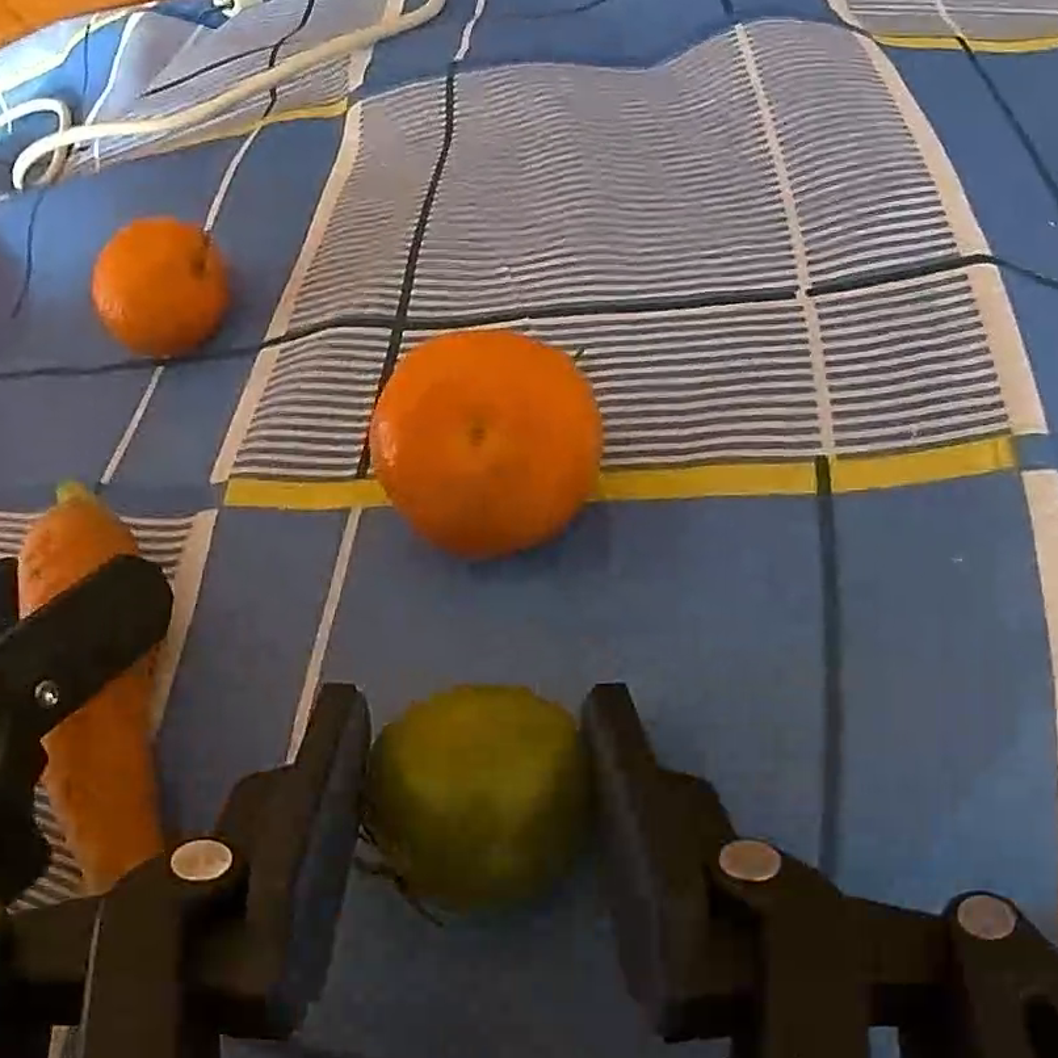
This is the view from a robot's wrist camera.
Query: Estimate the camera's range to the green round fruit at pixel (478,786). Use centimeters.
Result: Roughly 9.8 centimeters
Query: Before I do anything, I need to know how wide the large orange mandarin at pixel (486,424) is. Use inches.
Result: Roughly 1.6 inches
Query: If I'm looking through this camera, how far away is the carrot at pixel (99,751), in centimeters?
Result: Roughly 13.4 centimeters
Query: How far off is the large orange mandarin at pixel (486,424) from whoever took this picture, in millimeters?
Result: Roughly 127 millimeters
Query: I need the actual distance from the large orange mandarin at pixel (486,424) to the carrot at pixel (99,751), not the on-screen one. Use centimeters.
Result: Roughly 9.3 centimeters
